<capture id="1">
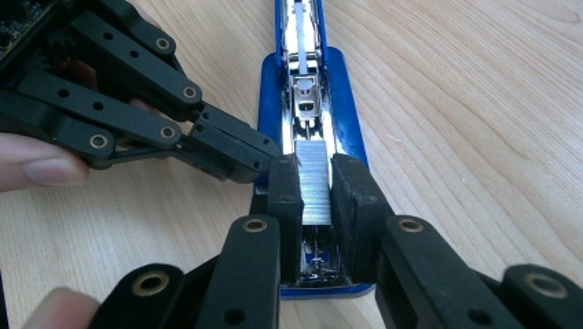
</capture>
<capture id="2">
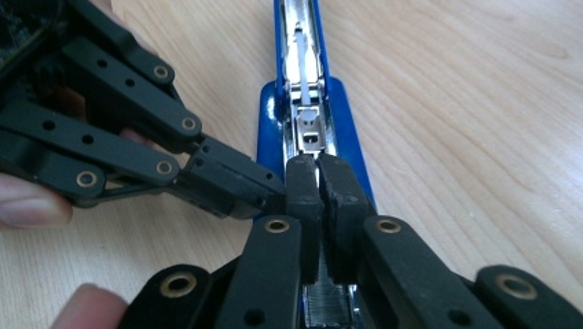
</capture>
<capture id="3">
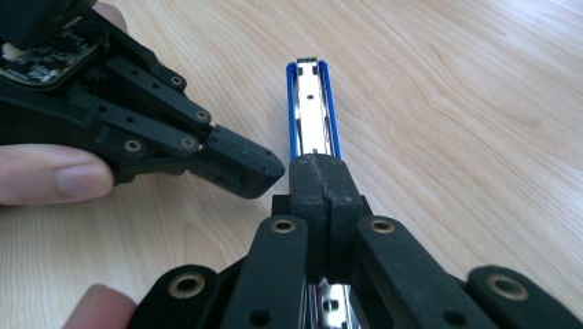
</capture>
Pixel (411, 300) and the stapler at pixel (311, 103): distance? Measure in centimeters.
around 13 centimeters

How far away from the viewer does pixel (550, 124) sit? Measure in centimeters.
around 19 centimeters

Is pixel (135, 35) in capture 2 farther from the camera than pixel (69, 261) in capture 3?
no

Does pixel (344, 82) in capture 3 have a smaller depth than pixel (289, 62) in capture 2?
no

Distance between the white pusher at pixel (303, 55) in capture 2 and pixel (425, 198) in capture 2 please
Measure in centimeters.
around 9 centimeters

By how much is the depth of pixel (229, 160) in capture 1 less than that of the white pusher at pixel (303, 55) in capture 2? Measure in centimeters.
3 centimeters

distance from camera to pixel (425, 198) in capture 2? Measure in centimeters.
around 15 centimeters

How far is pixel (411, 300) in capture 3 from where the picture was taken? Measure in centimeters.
around 5 centimeters

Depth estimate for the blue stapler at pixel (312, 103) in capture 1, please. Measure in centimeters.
around 14 centimeters

